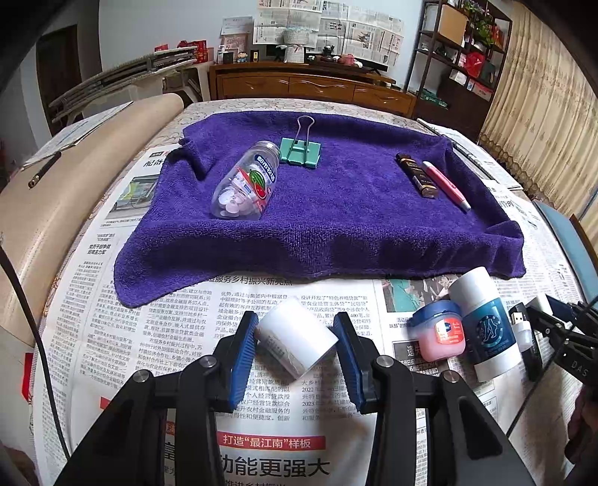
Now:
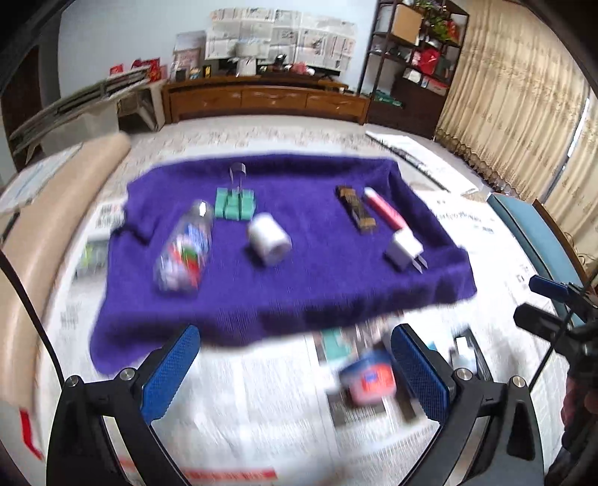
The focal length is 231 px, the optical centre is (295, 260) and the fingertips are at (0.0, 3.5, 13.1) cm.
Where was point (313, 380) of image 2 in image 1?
[380, 326]
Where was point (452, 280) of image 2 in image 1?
[510, 250]
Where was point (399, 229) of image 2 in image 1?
[457, 199]
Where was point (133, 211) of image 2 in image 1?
[195, 141]
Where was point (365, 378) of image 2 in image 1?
[438, 327]
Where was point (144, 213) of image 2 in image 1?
[203, 149]
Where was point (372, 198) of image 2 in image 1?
[430, 170]
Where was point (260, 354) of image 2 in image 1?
[323, 291]
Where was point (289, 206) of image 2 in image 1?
[352, 162]
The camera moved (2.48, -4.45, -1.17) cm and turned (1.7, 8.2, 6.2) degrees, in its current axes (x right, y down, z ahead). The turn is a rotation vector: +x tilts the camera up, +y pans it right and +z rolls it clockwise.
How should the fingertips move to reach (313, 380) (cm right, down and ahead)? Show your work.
Same point in image 1: (380, 326)
Lens distortion: too large to triangulate
Estimated depth: about 14.8 cm
Right of the camera: about 1.2 cm
Down from the camera: about 8.5 cm
From the fingertips = (right, down, depth) - fingertips = (1.2, 8.5, 14.8) - (0.0, 3.5, 13.1) = (1.2, 5.0, 1.7) cm
Is that point where the fingertips would close? no
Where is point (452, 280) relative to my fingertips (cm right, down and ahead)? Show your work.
Same point in image 1: (510, 250)
Lens distortion: too large to triangulate
Estimated depth: about 18.2 cm
Right of the camera: about 15.0 cm
Down from the camera: about 1.9 cm
From the fingertips = (right, down, depth) - fingertips = (15.0, 1.9, 18.2) - (0.0, 3.5, 13.1) = (15.0, -1.6, 5.1) cm
Is that point where the fingertips would close? no
